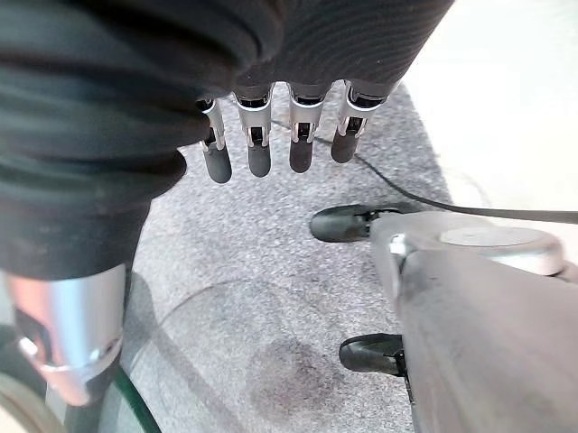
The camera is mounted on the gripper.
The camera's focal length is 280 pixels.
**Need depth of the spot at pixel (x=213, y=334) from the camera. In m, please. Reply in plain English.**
The spot at pixel (x=213, y=334) has a depth from the camera of 0.666 meters.

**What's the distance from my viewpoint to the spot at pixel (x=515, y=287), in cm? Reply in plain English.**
The range from the camera to the spot at pixel (x=515, y=287) is 15.1 centimeters.

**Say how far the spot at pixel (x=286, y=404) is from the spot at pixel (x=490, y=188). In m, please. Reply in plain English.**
The vector from the spot at pixel (x=286, y=404) to the spot at pixel (x=490, y=188) has a length of 0.604 meters.

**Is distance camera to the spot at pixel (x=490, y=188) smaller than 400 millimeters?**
no

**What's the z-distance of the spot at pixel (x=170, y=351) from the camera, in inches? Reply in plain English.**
Measured from the camera, the spot at pixel (x=170, y=351) is 27.6 inches away.

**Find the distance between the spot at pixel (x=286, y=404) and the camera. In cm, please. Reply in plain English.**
Looking through the camera, the spot at pixel (x=286, y=404) is about 64.5 centimeters away.

